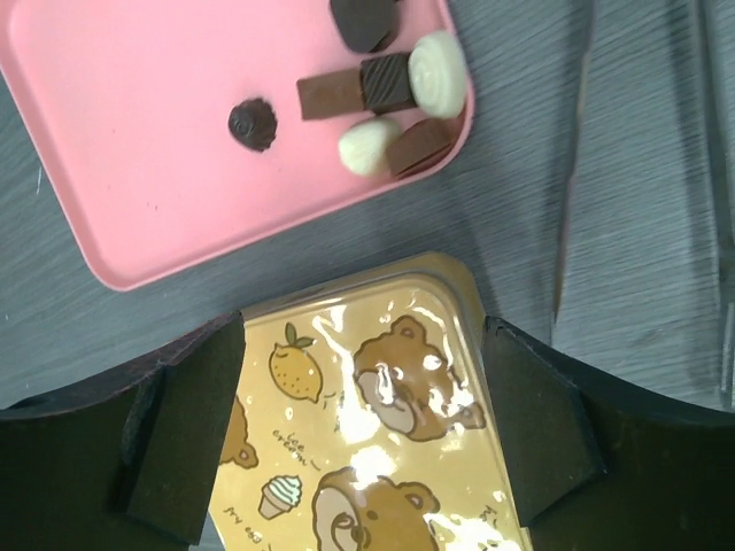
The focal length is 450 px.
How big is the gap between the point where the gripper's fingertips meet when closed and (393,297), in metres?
0.050

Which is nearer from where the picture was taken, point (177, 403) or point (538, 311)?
point (177, 403)

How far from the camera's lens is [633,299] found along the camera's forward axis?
0.214 meters

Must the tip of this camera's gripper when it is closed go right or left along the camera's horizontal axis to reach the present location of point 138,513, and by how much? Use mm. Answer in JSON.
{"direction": "left", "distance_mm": 40}

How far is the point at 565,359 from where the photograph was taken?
0.342 ft

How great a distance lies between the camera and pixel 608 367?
8.93 inches

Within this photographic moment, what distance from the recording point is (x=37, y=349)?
42.2 centimetres

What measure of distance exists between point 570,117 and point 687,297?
99 mm

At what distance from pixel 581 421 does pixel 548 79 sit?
0.175 m

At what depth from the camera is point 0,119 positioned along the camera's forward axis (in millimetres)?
357

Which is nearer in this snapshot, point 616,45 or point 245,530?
point 616,45

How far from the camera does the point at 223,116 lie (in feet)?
0.898

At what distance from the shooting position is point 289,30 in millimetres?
243

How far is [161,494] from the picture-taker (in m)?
0.092

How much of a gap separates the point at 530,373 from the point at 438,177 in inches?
5.90

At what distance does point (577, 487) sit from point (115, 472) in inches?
3.21

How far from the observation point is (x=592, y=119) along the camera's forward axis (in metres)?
0.202

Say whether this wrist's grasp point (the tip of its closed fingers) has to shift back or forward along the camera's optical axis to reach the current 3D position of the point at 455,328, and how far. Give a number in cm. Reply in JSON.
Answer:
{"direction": "forward", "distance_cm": 4.3}

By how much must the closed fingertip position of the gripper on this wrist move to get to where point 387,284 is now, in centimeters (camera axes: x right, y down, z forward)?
(1.1, -1.4, 4.9)

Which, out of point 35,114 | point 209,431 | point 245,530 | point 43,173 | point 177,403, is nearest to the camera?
point 177,403

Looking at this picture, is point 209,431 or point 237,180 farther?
point 237,180

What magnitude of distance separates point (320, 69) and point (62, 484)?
229mm

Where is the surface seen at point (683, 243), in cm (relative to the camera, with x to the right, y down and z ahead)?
(14.1, -1.4, 20.0)

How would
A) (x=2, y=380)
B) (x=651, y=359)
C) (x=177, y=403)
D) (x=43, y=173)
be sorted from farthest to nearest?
(x=2, y=380) → (x=43, y=173) → (x=651, y=359) → (x=177, y=403)

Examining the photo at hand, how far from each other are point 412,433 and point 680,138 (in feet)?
0.574

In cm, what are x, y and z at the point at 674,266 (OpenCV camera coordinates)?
(14.0, -0.4, 20.4)

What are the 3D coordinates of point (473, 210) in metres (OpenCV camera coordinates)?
(0.054, -0.033, 0.233)
